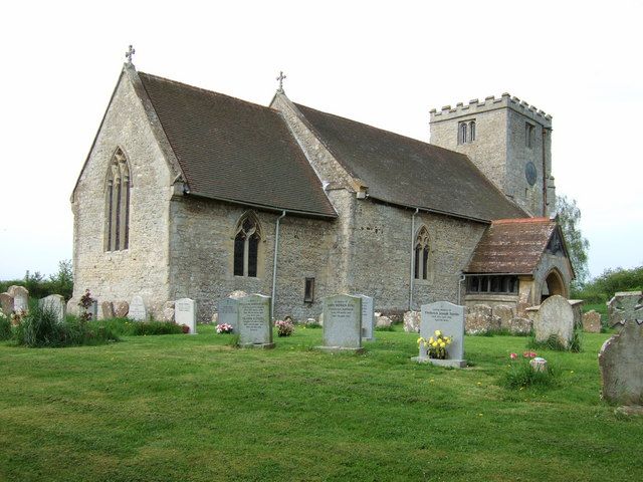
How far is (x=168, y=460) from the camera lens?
24.1ft

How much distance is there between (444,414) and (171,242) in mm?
13871

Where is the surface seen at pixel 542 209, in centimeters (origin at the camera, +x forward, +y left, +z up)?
(4138, -1304, 187)

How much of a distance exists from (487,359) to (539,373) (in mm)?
2554

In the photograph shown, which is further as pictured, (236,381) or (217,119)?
(217,119)

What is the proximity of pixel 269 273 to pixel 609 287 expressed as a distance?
3093 cm

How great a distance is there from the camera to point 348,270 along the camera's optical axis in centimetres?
2466

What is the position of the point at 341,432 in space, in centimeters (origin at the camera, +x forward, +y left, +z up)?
(808, -23, -221)

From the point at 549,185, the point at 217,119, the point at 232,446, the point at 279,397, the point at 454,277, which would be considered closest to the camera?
the point at 232,446

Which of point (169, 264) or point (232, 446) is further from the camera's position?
point (169, 264)

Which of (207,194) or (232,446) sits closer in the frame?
(232,446)

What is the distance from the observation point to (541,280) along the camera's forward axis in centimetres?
2912

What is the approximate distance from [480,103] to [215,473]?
3518 cm

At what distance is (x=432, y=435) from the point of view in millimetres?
7918

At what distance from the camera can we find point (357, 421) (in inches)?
332

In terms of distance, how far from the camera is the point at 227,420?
8508 mm

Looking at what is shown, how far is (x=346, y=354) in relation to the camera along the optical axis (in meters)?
12.8

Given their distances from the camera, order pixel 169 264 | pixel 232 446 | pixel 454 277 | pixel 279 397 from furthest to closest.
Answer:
pixel 454 277, pixel 169 264, pixel 279 397, pixel 232 446

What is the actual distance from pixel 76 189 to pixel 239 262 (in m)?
7.62

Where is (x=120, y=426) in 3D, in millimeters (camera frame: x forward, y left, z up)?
(8336, 2400, -2208)

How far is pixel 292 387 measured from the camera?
387 inches

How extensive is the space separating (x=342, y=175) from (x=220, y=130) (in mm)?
4669

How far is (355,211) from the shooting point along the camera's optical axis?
984 inches
